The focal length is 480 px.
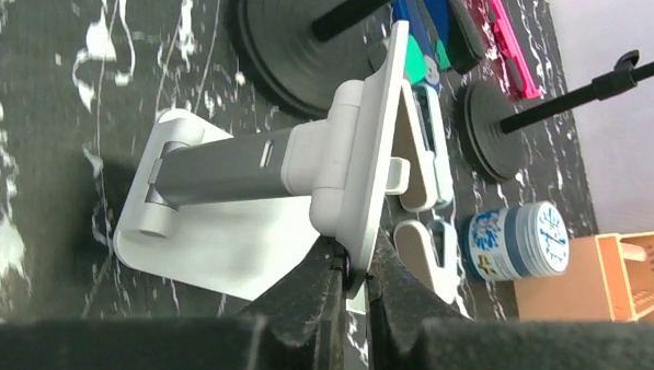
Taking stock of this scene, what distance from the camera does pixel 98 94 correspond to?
0.777 feet

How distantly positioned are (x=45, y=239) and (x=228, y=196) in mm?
105

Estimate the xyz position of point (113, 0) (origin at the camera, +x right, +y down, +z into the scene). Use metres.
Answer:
(-0.110, -0.096, 0.252)

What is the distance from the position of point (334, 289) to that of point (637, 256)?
2.235 ft

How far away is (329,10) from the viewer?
0.334 meters

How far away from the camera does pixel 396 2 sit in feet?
1.402

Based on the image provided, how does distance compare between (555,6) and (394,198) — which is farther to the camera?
(555,6)

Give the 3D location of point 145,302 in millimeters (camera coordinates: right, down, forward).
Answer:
(-85, 56, 230)

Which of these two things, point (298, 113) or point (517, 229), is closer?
point (298, 113)

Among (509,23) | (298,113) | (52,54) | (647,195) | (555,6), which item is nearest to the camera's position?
(52,54)

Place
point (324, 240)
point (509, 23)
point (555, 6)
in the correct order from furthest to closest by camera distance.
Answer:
point (555, 6) > point (509, 23) > point (324, 240)

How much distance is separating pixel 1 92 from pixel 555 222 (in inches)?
15.68

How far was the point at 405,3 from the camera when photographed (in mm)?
425

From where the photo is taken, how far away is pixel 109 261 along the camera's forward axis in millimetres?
224

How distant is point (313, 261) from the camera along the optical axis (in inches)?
4.34

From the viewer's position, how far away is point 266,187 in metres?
0.139

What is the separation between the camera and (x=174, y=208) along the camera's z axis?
184mm

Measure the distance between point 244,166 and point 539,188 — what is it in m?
0.506

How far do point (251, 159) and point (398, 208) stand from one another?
0.793 ft

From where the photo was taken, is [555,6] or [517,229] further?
[555,6]

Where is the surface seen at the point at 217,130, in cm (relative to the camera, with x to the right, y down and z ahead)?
(-4.6, -2.3, 20.5)

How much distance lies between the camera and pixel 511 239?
389 millimetres
